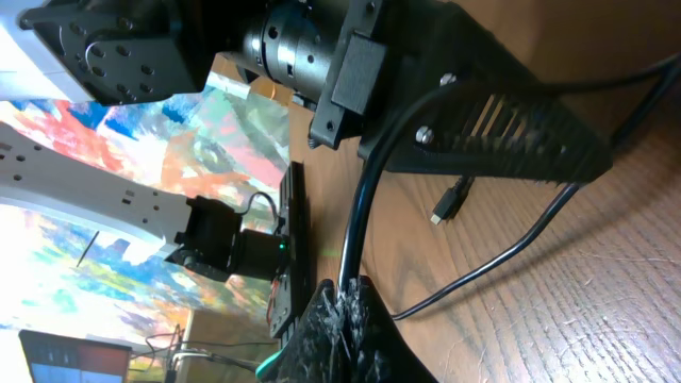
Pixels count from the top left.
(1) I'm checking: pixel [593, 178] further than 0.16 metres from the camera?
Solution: No.
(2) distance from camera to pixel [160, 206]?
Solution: 0.387 metres.
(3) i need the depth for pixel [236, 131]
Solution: 0.997 metres.
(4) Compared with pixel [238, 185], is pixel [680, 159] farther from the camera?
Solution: No.
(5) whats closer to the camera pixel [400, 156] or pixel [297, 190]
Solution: Pixel [400, 156].
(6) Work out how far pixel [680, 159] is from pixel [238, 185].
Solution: 1.093 metres.
